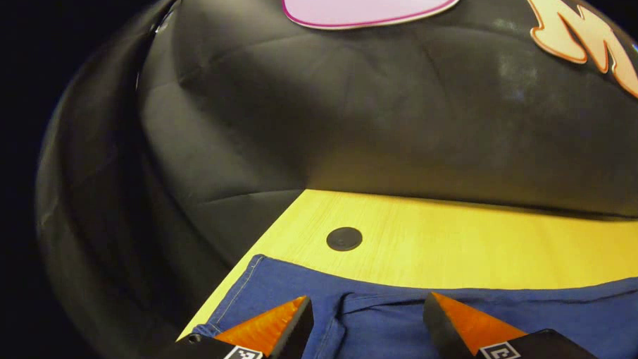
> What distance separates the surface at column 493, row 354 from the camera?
4 centimeters
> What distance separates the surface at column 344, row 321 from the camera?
18 centimeters
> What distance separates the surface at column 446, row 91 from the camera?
25 centimeters
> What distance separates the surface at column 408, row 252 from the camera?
26 centimeters
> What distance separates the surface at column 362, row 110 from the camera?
32 centimeters
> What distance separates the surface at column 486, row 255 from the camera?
22 centimeters
